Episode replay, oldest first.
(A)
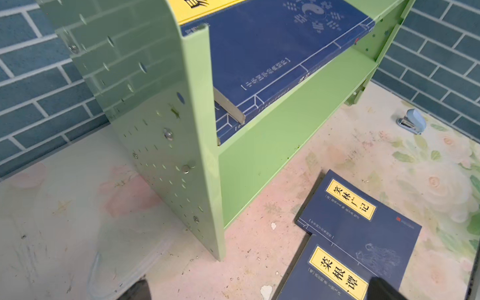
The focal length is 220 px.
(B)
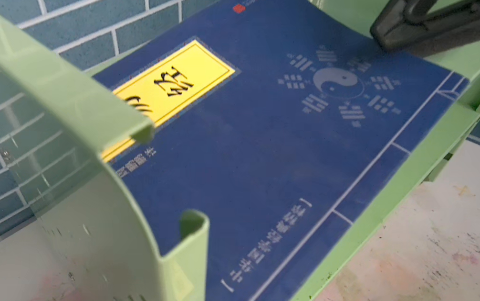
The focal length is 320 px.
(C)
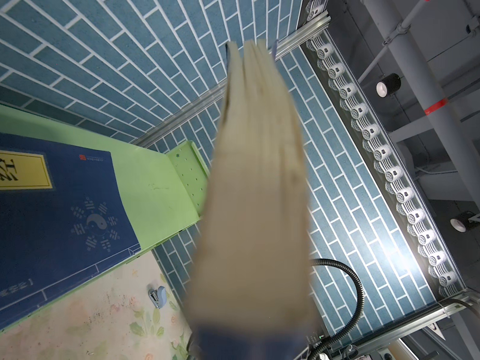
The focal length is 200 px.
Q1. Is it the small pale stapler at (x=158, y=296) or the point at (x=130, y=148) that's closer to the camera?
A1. the point at (x=130, y=148)

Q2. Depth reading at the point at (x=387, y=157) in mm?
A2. 691mm

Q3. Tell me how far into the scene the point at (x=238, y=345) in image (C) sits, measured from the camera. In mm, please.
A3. 66mm

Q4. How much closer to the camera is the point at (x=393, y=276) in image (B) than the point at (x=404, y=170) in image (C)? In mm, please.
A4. 211mm

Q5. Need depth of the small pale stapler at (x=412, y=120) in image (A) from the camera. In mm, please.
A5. 523mm

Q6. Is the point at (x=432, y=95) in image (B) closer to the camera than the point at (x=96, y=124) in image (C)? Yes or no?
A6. yes

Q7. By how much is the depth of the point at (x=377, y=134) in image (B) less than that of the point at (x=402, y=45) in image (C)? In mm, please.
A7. 1682mm

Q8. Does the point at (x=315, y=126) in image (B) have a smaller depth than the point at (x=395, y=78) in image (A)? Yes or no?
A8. yes

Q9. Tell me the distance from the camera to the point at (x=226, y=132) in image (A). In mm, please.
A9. 148mm

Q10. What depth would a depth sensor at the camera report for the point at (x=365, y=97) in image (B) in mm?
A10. 175mm

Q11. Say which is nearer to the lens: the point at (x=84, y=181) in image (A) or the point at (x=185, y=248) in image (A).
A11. the point at (x=185, y=248) in image (A)

